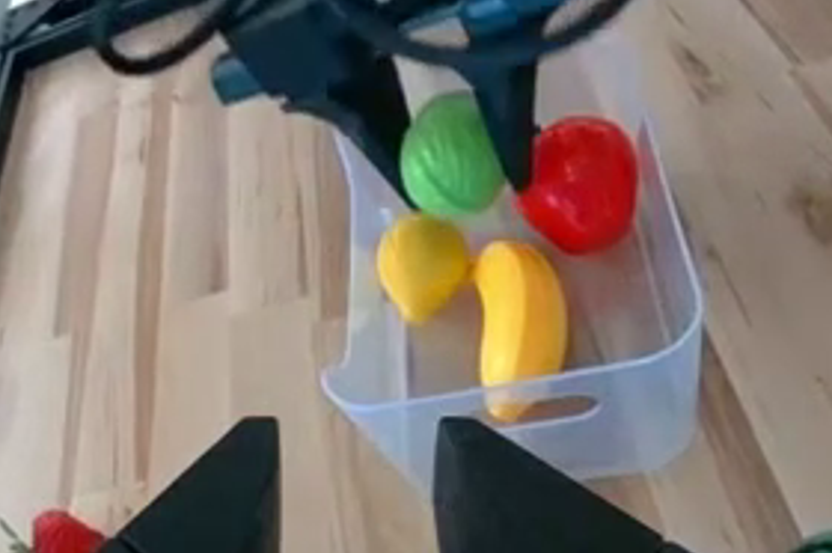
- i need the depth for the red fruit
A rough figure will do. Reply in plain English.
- The red fruit appears at a camera distance of 425 mm.
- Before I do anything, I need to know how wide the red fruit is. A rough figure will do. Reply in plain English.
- Measured across, the red fruit comes to 50 mm.
